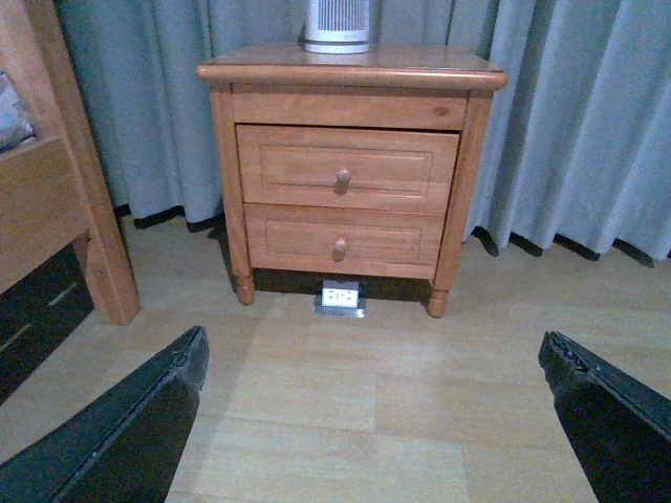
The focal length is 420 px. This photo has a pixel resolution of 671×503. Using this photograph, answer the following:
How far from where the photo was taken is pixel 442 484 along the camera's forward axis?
59.5 centimetres

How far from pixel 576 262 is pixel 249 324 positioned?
867mm

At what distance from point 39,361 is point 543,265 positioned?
1.18m

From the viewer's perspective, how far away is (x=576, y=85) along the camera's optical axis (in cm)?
88.6

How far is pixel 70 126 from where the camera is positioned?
65.8 centimetres

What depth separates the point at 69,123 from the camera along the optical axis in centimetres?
65.4

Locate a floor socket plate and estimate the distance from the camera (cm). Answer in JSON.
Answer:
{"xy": [342, 297], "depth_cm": 93.6}

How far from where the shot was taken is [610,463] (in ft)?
0.26

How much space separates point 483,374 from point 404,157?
0.42 metres

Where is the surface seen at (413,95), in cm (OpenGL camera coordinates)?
(12.0, 24.8, -64.0)

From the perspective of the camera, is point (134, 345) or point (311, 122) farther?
point (134, 345)

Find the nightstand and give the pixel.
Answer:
[350,74]

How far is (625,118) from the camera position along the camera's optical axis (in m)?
0.90

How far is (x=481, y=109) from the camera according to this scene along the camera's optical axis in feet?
2.11

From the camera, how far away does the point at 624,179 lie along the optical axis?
93.5cm

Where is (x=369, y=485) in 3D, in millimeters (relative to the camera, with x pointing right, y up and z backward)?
(49, -326, -594)

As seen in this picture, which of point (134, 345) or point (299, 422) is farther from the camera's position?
point (134, 345)

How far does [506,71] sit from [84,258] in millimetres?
926

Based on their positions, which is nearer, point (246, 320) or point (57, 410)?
point (57, 410)
